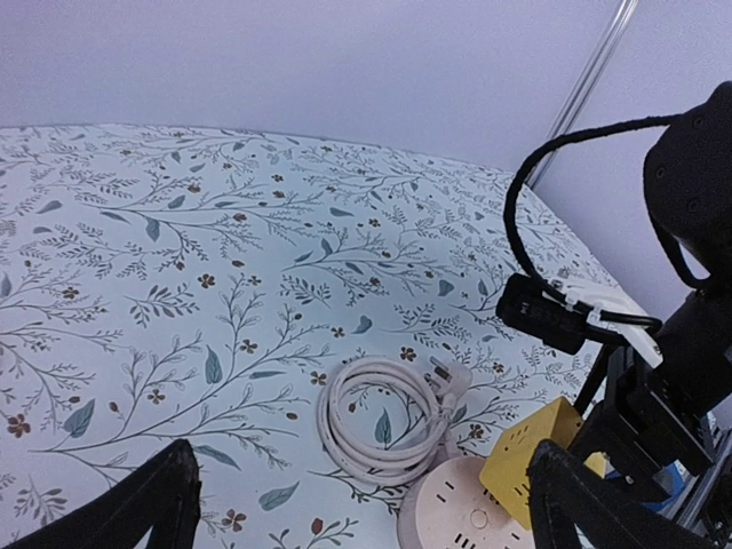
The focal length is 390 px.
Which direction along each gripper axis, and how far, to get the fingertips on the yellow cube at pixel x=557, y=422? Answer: 121 mm right, 89 mm down, 88 mm forward
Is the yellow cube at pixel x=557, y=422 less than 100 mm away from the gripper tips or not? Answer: no
